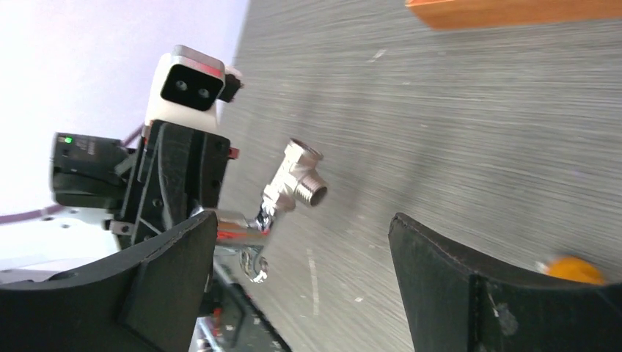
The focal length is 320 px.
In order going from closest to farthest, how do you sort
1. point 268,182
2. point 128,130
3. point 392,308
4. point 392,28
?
point 392,308, point 392,28, point 268,182, point 128,130

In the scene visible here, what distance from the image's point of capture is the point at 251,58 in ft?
2.05

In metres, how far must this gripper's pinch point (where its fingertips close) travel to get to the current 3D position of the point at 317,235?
0.25

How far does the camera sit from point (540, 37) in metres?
0.24

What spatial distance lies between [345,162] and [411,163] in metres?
0.09

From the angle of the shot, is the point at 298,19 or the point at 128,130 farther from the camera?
the point at 128,130

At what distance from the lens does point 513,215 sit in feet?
0.76

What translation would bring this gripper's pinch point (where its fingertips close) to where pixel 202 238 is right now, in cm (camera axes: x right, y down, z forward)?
(-4.0, 0.6, -1.9)

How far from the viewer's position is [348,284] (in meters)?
0.34

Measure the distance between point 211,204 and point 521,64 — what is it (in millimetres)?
262

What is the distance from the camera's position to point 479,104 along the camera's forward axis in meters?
0.26

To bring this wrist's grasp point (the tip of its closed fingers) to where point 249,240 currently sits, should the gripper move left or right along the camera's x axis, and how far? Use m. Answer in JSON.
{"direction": "left", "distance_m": 0.035}

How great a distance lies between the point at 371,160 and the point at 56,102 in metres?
0.63

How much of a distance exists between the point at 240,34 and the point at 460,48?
0.54 m

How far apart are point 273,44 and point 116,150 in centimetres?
36.2

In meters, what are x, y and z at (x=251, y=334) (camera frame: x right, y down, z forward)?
(-0.084, 0.232, 0.472)

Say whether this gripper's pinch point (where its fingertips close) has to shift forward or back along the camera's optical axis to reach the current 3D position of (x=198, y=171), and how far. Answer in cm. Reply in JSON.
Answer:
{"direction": "forward", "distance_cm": 9.4}

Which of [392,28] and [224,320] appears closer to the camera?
[392,28]

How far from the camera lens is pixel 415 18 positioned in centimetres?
32.8

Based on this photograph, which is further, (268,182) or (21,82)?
(21,82)

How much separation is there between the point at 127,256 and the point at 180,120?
0.19 m

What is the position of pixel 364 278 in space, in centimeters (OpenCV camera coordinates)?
(6.0, 10.2, 32.8)

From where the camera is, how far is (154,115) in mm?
250

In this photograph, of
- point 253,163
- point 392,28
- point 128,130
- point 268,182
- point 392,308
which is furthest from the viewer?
point 128,130

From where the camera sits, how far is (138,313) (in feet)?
0.27

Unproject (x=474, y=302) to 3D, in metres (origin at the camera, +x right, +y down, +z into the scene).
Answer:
(0.039, 0.029, 0.074)

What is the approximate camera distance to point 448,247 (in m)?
0.10
